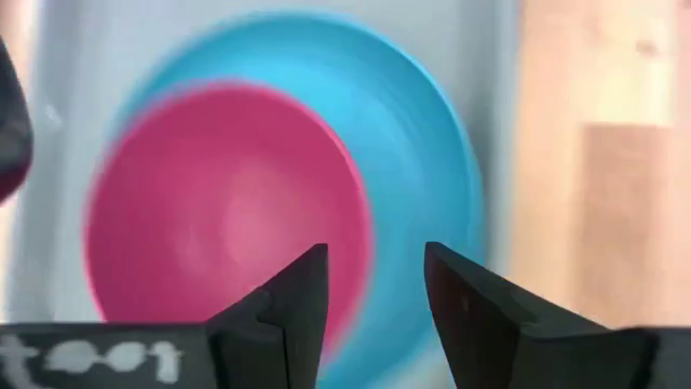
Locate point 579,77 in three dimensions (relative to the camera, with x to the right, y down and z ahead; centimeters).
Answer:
(14.8, -7.8, 22.2)

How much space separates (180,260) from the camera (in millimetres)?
220

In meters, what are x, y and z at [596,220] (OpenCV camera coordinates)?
(0.154, 0.014, 0.215)

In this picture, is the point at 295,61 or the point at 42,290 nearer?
the point at 295,61

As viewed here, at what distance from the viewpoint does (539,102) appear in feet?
0.74

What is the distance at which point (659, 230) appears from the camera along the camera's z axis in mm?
208

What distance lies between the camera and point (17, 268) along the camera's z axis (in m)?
0.27

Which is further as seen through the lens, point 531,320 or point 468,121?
point 468,121

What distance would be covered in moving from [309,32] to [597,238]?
225 millimetres

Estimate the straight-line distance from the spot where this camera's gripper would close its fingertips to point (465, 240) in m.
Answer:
0.11

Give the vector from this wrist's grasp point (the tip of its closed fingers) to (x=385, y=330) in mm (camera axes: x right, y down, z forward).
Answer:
(14, 64, 110)

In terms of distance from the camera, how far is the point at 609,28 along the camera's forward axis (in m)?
0.22

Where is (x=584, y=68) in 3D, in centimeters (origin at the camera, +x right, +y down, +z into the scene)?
(15.2, -8.3, 22.2)

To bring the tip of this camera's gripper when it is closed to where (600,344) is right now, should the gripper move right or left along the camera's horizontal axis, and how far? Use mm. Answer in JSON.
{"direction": "right", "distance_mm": 21}

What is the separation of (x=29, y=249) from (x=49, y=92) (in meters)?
0.12

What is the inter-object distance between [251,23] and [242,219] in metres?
0.13

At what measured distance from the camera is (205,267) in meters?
0.23

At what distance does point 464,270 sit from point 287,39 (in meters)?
0.21

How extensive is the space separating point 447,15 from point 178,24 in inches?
8.13

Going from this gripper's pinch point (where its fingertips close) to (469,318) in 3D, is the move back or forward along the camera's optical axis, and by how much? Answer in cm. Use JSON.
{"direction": "back", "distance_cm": 3.3}

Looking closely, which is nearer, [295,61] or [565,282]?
[565,282]

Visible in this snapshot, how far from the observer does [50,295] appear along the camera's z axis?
28.0 cm

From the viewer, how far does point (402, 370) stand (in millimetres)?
203

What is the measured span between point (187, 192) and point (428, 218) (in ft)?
0.49

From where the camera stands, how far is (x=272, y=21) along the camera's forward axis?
8.96 inches

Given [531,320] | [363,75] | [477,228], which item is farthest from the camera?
[363,75]

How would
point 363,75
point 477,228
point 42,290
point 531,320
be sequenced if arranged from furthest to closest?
point 42,290 → point 363,75 → point 477,228 → point 531,320
